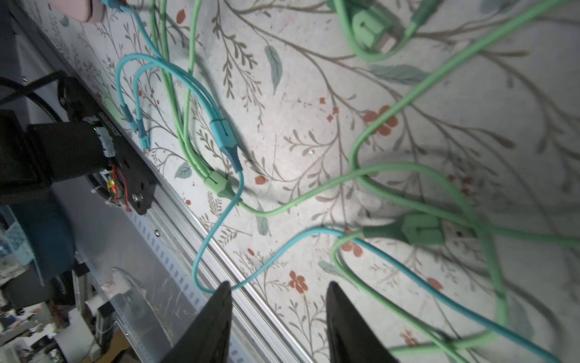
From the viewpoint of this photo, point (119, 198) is 28 centimeters away.
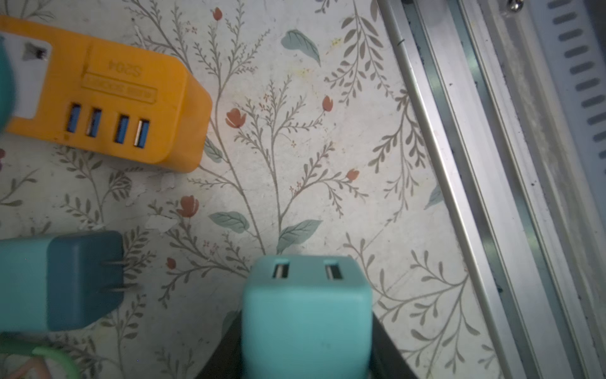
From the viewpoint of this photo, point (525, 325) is 14 centimeters away.
